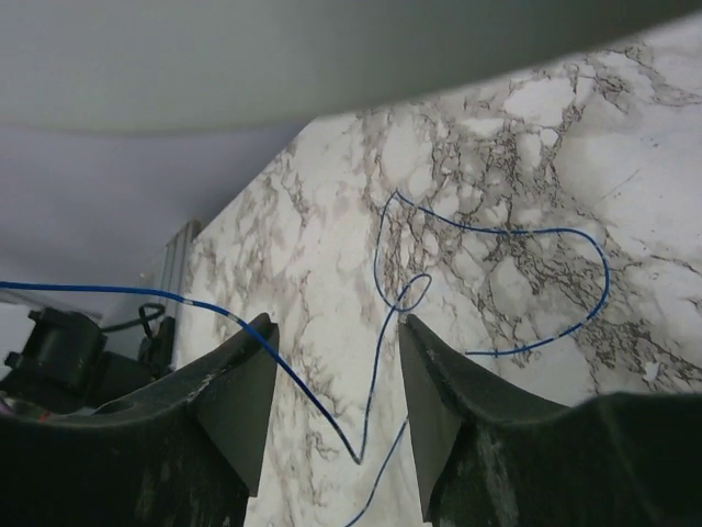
Length of the straight line joining the point at (202, 396) and the point at (450, 485) (m)? Answer in JSON.
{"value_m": 0.046}
Length of the straight line joining the point at (316, 483) and the point at (417, 326) (m)? Answer in JSON.
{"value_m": 0.205}
Length of the straight line joining the point at (308, 227) and the point at (562, 172) (m)? Answer in JSON.
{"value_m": 0.249}
